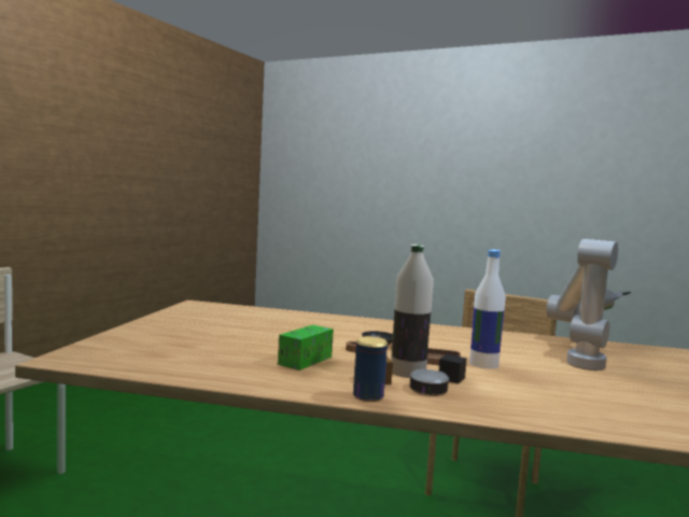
Depth reading at the block at pixel (453,367)?
A. 0.63 m
B. 2.56 m
C. 1.27 m
D. 0.31 m
C. 1.27 m

Could you estimate how far the can at pixel (369,368) is from the camera?
A. 0.53 m
B. 1.11 m
C. 4.93 m
D. 2.34 m
B. 1.11 m

how much farther is the spot at (326,508) compared to the spot at (576,362)
A. 0.76 m
B. 2.64 m
C. 1.42 m
D. 4.93 m
A. 0.76 m

What's the spatial distance between the block at pixel (453,367) and the can at pixel (369,368)?
A. 0.26 m
B. 0.39 m
A. 0.26 m

